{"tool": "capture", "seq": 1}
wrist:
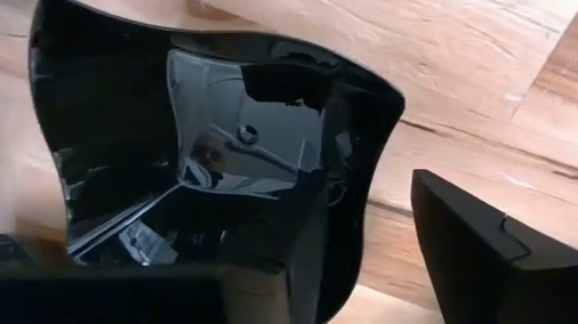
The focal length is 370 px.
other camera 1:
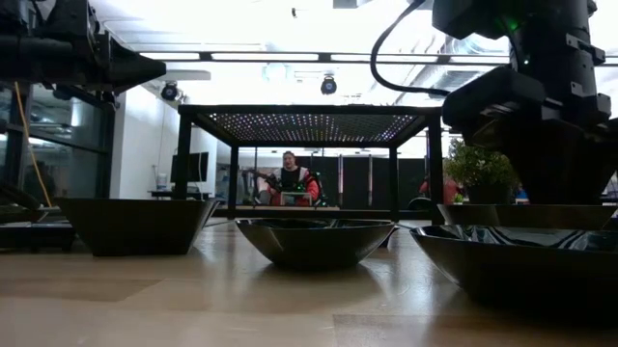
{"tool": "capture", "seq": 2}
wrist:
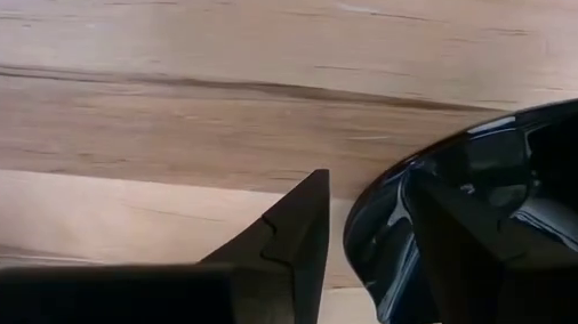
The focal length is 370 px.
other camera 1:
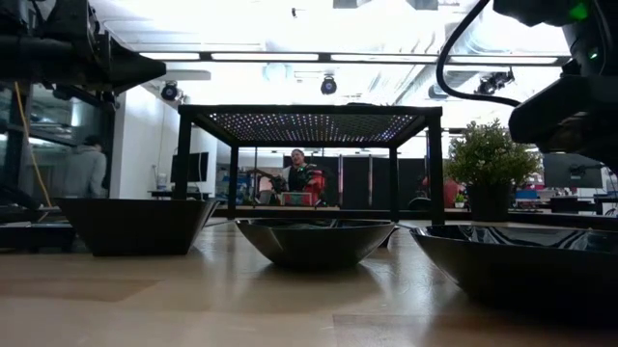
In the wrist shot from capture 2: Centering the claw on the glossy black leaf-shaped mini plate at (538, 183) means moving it 58 millimeters right and 10 millimeters down.
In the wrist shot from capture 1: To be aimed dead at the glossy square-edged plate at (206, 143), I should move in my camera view up.
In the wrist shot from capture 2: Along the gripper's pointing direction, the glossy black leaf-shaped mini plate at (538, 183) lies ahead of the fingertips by 16 millimeters.
